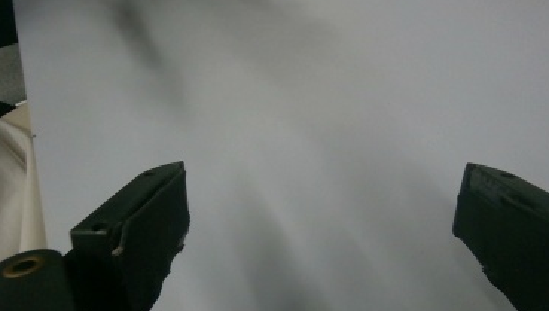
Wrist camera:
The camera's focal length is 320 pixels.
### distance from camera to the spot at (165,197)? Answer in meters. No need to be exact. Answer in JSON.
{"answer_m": 0.08}

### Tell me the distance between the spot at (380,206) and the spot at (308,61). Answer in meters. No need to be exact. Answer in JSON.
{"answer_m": 0.11}

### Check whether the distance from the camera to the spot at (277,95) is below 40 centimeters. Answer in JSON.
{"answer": true}

